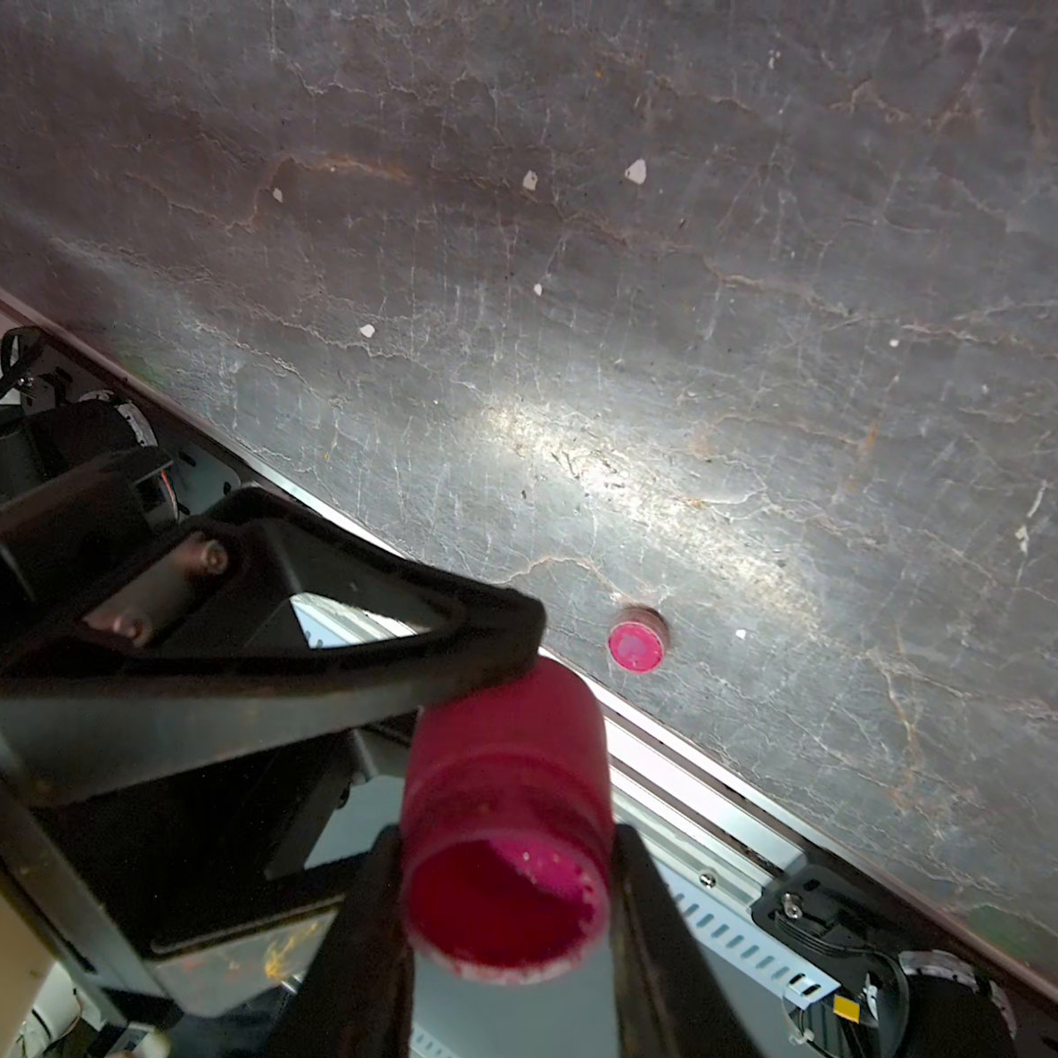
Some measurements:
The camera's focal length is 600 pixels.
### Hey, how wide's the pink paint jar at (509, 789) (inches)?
approximately 1.2 in

